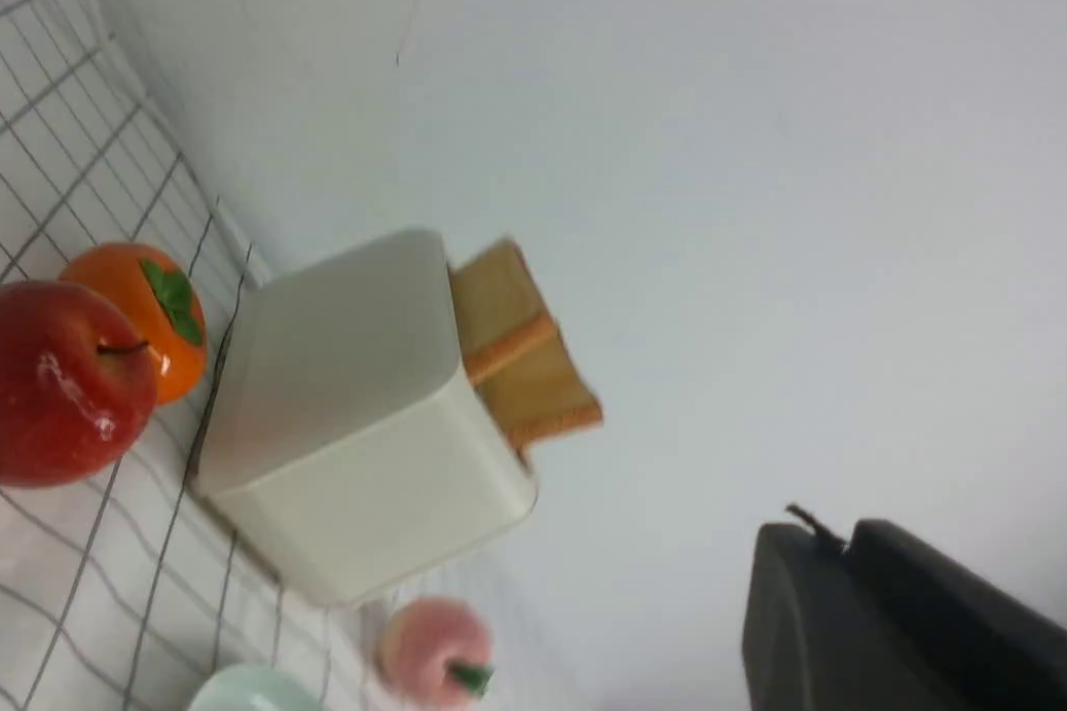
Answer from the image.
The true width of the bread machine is 151 millimeters.
